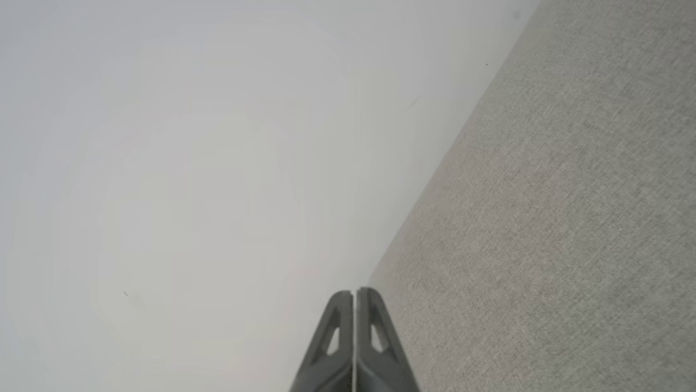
**Question:** Give me the direct distance from the point at (x=250, y=254) to the point at (x=296, y=80). In millimeters, please. A rough figure will do. Just the number.
**Answer:** 302

**Question:** Distance of the point at (x=179, y=233) from the lens (millimeters)? A rough figure will do. Just the number.
**Answer:** 607

**Question:** Report the depth value at the point at (x=101, y=118). In millimeters, please. A rough figure will do. Just the number.
**Answer:** 509

**Question:** Ranking the point at (x=661, y=241) and the point at (x=296, y=80) by distance from the camera, which comes out farther?
**Answer:** point at (x=296, y=80)

**Question:** Depth-wise, which is further back, the point at (x=118, y=94) or the point at (x=250, y=254)?
**Answer:** point at (x=250, y=254)

